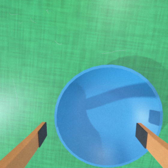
Is the camera more than 10 cm away from the bowl at column 106, row 115? -> yes
please estimate depth for the point at column 106, row 14 -> 12.1 cm
Find the distance between the point at column 36, row 47 and the camera. -> 12.8 cm
Please verify whether the lens is less than 20 cm from the point at column 82, row 119. -> yes
